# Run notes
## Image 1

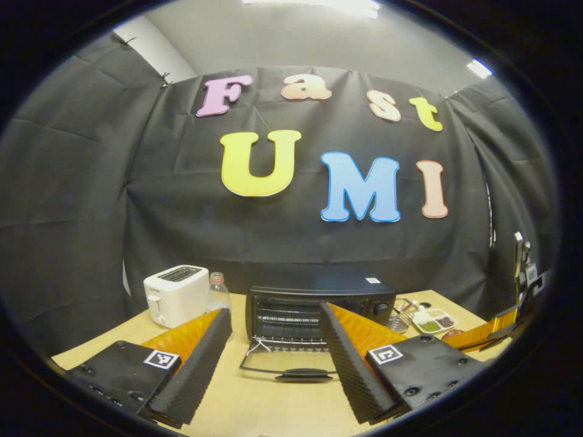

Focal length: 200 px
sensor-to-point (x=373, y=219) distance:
764mm
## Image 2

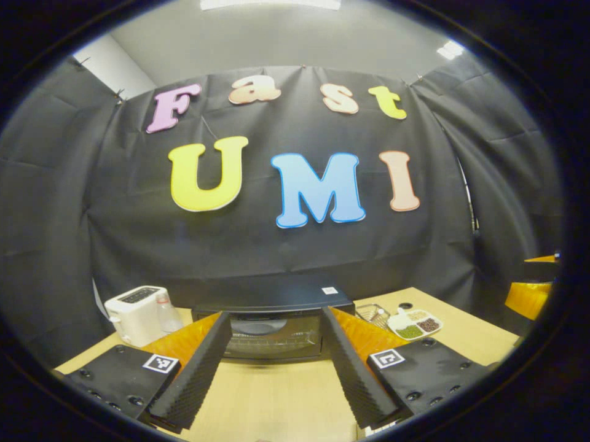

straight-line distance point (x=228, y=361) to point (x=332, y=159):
867mm
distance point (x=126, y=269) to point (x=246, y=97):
1096mm
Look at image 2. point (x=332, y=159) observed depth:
779mm
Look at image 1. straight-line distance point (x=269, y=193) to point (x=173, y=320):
609mm
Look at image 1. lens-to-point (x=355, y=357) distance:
66mm
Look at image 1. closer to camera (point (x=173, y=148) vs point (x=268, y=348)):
point (x=268, y=348)
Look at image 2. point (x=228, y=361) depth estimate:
340mm
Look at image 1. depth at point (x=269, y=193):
752mm
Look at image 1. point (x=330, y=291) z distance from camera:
403mm
